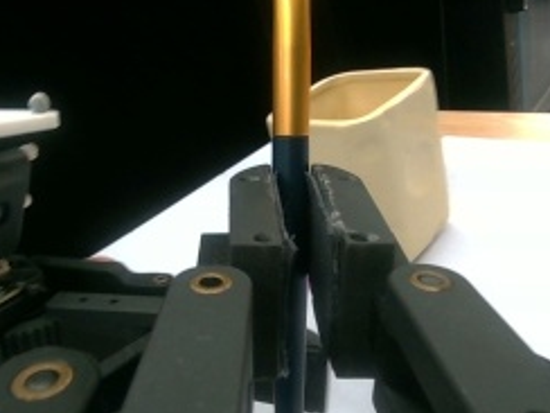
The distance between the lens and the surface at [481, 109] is 148 cm.
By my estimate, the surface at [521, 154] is 40 cm from the camera.
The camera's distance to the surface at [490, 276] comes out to 29 cm.
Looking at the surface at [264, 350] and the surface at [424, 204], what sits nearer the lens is the surface at [264, 350].
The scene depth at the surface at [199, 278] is 7 cm.
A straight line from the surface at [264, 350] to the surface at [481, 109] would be 156 cm long.
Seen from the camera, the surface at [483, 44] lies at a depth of 140 cm.
